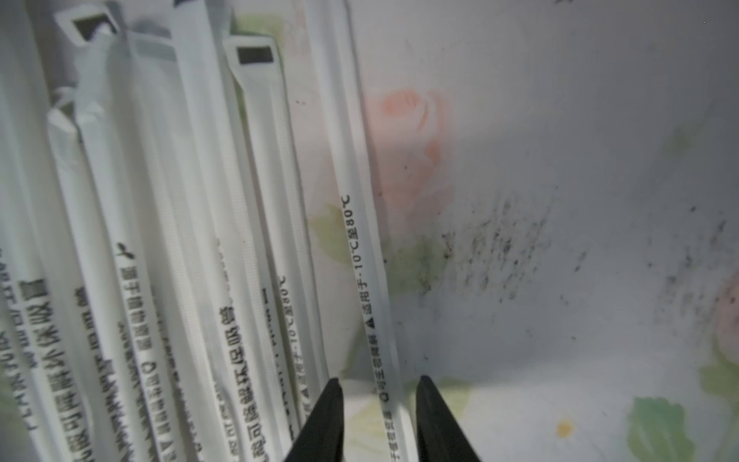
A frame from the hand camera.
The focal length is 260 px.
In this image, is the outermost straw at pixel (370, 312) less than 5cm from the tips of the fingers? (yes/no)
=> yes
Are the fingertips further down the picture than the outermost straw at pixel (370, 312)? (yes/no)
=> yes
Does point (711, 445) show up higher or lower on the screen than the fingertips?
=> lower
